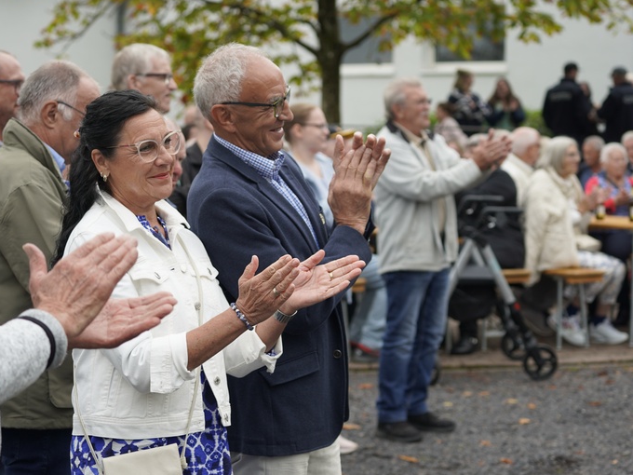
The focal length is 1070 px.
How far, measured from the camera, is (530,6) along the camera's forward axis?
42.7 feet

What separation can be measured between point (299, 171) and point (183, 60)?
9.49 m

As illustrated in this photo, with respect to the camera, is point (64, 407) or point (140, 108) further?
point (64, 407)

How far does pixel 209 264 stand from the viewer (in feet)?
10.5

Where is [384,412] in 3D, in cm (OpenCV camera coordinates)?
(46, 117, 719)

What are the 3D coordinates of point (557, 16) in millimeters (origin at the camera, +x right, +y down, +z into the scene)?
(4715, -4334, 21183)

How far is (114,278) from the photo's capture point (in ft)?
6.97

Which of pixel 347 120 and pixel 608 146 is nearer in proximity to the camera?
pixel 608 146

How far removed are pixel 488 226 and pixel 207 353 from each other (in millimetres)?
6774

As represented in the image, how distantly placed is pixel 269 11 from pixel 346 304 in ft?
18.0

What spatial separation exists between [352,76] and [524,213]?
13.7 metres

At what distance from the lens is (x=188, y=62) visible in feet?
43.0

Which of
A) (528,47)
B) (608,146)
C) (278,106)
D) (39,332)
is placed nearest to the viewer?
(39,332)

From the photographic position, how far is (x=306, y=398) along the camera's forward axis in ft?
11.3

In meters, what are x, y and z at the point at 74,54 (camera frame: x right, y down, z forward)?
(-5.35, -4.04, 23.61)

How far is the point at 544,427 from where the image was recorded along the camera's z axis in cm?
744

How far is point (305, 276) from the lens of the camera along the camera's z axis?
116 inches

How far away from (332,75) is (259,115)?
1032 cm

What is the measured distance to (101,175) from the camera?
121 inches

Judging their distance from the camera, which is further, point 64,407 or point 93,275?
point 64,407

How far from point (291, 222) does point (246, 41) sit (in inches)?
416

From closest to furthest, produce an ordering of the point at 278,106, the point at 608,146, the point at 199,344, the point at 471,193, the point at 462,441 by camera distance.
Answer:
the point at 199,344
the point at 278,106
the point at 462,441
the point at 471,193
the point at 608,146

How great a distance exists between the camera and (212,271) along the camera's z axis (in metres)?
3.18
